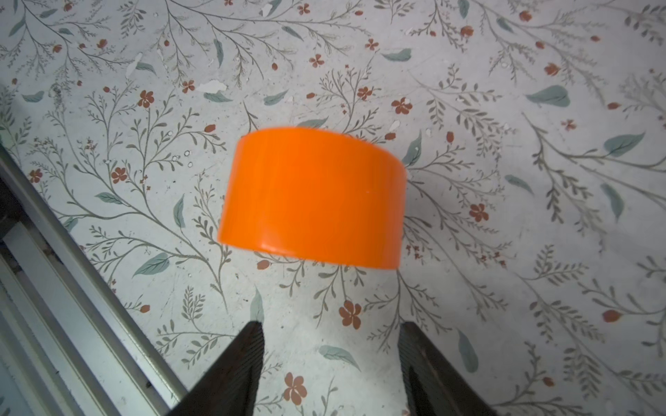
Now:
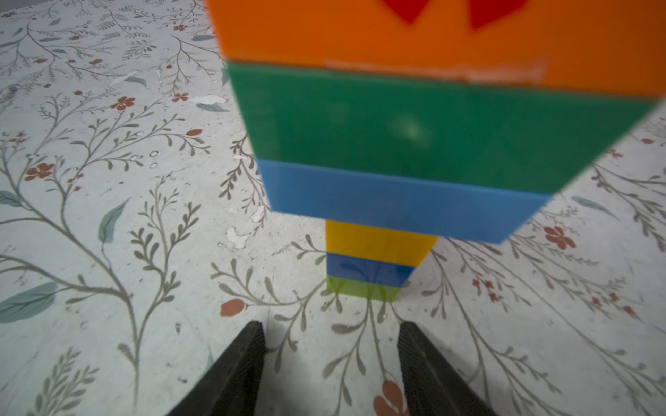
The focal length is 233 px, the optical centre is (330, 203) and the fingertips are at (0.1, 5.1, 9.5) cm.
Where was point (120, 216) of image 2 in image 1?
[183, 208]
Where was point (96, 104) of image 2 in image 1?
[126, 103]
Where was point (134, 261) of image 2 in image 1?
[202, 239]
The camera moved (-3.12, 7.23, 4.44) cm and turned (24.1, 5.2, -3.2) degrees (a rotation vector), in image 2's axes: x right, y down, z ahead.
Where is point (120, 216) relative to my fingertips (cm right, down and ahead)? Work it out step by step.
In image 1: (183, 208)
Lens distortion: small
With the camera's turn undone = (183, 208) rotated by (-24.1, -5.2, 3.2) degrees = (131, 307)
Disparity in y = 307 - 216 = 91 px
Pixels from centre = 307 - 203 = 104 px
Depth = (focal length · move down - pixels from centre · move ahead) / disparity = (233 · 7.23 - 104 · 4.44) / 91 = (1684.59 - 461.76) / 91 = 1222.83 / 91 = 13.4 cm
Right of the camera = (x - centre x) · depth / focal length = (120 - 330) · 13.4 / 233 = -12.1 cm
Down from the camera = (y - centre y) · depth / focal length = (216 - 203) · 13.4 / 233 = 0.7 cm
From the fingertips = (right, down, depth) - fingertips = (-12.1, 0.7, 13.4) - (0.1, 5.1, 9.5) = (-12.2, -4.4, 3.9) cm
Is that point where the fingertips would close? no
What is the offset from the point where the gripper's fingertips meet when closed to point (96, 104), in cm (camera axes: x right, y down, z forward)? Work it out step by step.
In image 1: (126, 103)
Lens distortion: small
With the camera's turn undone = (126, 103) rotated by (-24.1, -5.2, 3.2) degrees = (111, 192)
Disparity in y = 192 - 104 = 88 px
Pixels from centre = 192 - 203 = -11 px
Depth = (focal length · move down - pixels from centre · move ahead) / disparity = (233 · 7.23 - (-11) · 4.44) / 88 = (1684.59 - (-48.84)) / 88 = 1733.43 / 88 = 19.7 cm
Right of the camera ≈ -19.8 cm
Down from the camera ≈ -7.8 cm
From the fingertips = (right, down, depth) - fingertips = (-19.8, -7.8, 19.7) - (0.1, 5.1, 9.5) = (-19.9, -12.9, 10.2) cm
Is that point where the fingertips would close? no
